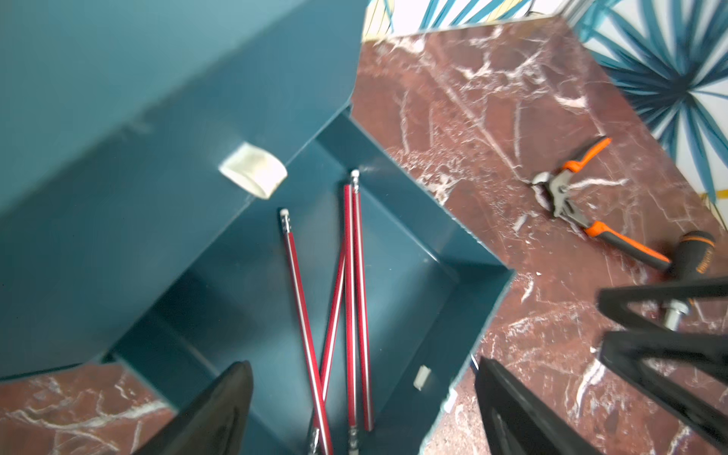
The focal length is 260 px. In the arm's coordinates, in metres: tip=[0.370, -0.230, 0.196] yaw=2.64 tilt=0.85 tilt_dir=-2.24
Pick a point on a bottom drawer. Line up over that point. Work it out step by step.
Bottom drawer: pixel (223, 318)
Going straight down, the gripper lands at: (336, 350)
Offset right in the picture ≈ -0.083 m
Offset up in the picture ≈ 0.022 m
Picture right, in the arm's axes = (cos(yaw), sin(yaw)) = (cos(2.64), sin(2.64)) = (-0.877, 0.481)
Picture up, in the arm's axes = (-sin(yaw), cos(yaw)) = (-0.481, -0.877)
Move = offset right × picture right + offset up × picture up = -0.083 × (-0.877, 0.481) + 0.022 × (-0.481, -0.877) = (0.062, -0.059) m
Target = tip + move = (0.370, -0.230) + (0.062, -0.059) = (0.432, -0.289) m
Distance to move = √(0.062² + (-0.059)²) = 0.086 m
Lined up before the move (within 0.02 m)? 0.086 ≥ 0.02, so no
